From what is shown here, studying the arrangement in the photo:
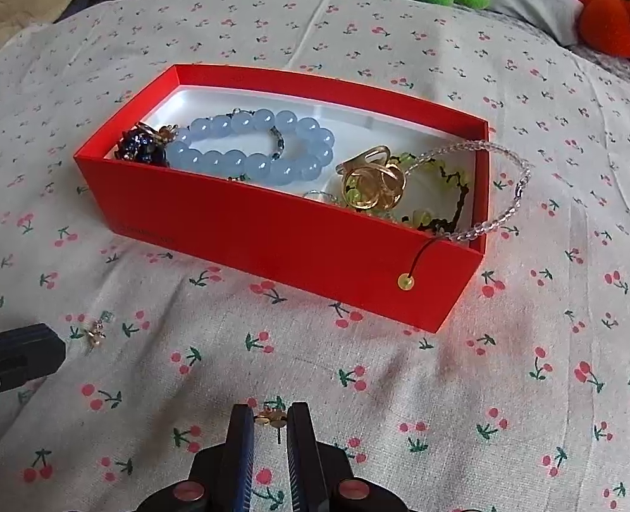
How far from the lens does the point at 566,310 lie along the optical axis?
173 mm

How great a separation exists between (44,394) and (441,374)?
0.173 metres

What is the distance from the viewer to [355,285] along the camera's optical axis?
0.528ft

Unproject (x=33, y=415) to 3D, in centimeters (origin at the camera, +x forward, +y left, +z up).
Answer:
(12.5, 12.1, -6.5)

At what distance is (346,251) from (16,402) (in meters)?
0.161

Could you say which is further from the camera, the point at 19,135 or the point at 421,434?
the point at 19,135

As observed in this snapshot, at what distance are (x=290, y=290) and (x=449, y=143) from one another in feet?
0.359

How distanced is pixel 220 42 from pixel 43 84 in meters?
0.241

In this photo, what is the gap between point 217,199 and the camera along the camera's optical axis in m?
0.150

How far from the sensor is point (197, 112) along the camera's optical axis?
0.683ft

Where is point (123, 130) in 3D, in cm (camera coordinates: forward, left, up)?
(18.3, 9.9, 7.0)

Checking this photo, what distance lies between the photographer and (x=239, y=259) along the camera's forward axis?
176mm

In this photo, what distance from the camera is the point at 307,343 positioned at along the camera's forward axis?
0.159m

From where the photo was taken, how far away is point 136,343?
0.506ft

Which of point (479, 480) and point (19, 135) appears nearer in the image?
point (479, 480)

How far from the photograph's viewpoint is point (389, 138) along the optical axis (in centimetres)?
19.2

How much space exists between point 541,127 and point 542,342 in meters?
0.218

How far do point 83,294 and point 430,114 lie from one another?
0.198 metres

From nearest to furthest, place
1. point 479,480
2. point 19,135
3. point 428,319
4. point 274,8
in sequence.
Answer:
point 479,480
point 428,319
point 19,135
point 274,8

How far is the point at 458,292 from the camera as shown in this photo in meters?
0.142

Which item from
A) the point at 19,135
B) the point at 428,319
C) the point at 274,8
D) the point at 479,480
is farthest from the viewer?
the point at 274,8

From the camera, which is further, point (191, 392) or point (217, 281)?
point (217, 281)

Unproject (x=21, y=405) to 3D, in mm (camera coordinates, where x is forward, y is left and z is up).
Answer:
(127, 130, -63)
